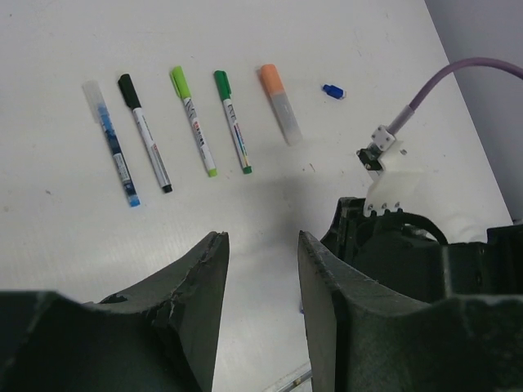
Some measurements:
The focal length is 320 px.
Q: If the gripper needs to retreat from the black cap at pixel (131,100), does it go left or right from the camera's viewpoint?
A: right
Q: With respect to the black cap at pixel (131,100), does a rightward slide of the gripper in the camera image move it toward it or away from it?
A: away from it
